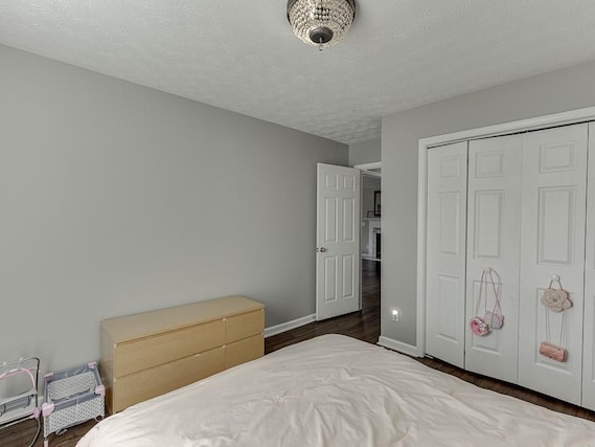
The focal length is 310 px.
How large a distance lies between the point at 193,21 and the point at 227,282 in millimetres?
2269

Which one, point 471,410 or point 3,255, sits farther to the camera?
point 3,255

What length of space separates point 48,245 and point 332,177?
298 centimetres

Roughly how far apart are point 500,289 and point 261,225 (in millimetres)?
2369

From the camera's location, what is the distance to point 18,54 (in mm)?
2085

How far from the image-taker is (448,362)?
2.86 meters

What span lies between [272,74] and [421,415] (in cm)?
233

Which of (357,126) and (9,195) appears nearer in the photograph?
(9,195)

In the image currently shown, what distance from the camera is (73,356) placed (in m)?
2.32

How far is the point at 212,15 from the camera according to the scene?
1.68 m

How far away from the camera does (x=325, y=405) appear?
1259mm

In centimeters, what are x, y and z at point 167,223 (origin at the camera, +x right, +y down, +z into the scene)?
(-116, 0, 277)

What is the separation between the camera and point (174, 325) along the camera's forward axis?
7.64 feet

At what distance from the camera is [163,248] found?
2746 millimetres

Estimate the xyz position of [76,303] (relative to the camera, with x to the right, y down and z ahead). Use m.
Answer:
(-1.65, 0.60, 2.32)

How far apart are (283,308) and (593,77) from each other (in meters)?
3.43

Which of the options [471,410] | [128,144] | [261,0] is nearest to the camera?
[471,410]

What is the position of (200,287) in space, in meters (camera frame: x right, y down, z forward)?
(-0.94, 0.62, 2.97)

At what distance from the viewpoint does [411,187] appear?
3084mm

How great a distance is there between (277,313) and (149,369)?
1.67m

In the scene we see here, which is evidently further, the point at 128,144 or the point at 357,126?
the point at 357,126

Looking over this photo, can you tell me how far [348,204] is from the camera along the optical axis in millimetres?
4264

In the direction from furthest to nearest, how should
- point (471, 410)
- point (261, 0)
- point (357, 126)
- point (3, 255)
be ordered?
1. point (357, 126)
2. point (3, 255)
3. point (261, 0)
4. point (471, 410)
